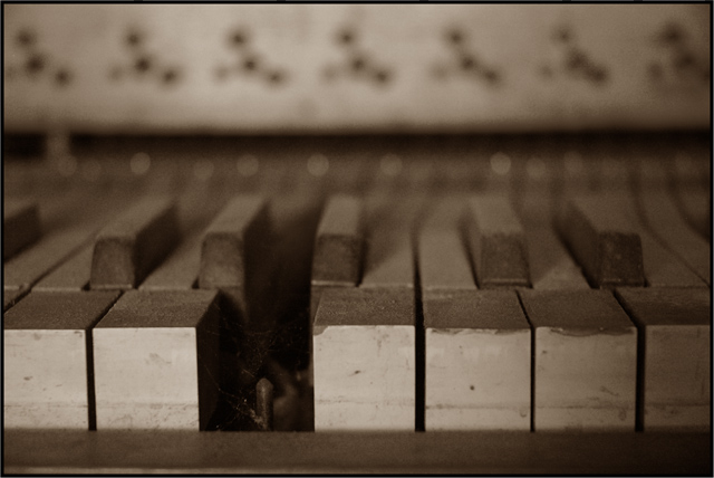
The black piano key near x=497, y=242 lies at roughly 30 centimeters from the camera.
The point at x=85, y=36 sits 40 centimeters from the camera.
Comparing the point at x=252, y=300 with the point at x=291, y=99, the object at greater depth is the point at x=291, y=99.
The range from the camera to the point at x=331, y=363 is 26 centimeters.
